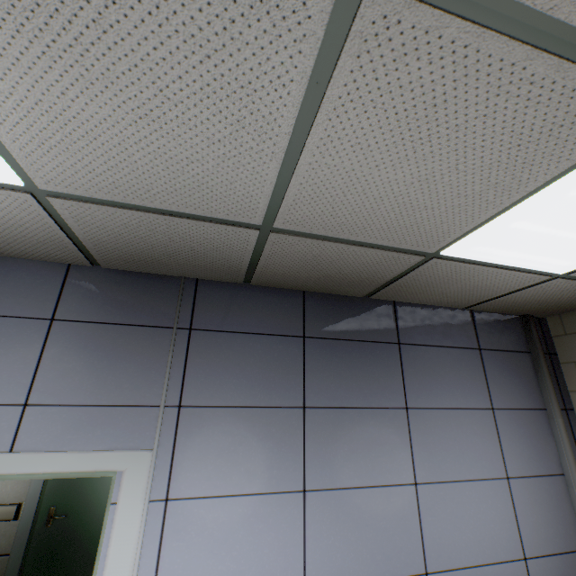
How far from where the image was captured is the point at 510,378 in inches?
99.3

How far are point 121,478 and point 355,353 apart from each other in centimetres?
167

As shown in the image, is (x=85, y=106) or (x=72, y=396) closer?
(x=85, y=106)

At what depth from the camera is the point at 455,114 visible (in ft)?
2.82

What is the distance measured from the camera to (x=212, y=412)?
183 centimetres

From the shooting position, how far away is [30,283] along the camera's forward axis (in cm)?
181

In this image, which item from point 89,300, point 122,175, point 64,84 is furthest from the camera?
point 89,300

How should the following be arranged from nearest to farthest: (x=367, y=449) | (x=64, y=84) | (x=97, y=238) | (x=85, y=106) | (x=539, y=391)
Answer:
(x=64, y=84)
(x=85, y=106)
(x=97, y=238)
(x=367, y=449)
(x=539, y=391)

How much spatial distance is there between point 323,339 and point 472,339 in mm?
1414

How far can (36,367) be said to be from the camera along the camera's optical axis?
167cm

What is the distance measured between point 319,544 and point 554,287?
7.84 feet

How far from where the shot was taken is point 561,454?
93.2 inches

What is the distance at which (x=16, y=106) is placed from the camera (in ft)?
2.84

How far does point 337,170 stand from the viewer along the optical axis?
3.54ft

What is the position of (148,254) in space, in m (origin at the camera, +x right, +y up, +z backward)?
(-0.85, 0.21, -1.75)

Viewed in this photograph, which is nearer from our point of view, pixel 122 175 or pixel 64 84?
pixel 64 84

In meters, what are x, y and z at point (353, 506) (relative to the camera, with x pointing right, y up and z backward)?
(0.42, -1.41, -1.86)

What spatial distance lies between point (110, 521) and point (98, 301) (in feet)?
4.06

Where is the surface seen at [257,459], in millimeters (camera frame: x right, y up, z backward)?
(-189, -1076, -1808)

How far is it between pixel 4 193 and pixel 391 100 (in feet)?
5.18

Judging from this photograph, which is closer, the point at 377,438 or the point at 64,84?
the point at 64,84

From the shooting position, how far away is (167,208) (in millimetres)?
1319

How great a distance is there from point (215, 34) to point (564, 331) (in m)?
3.60
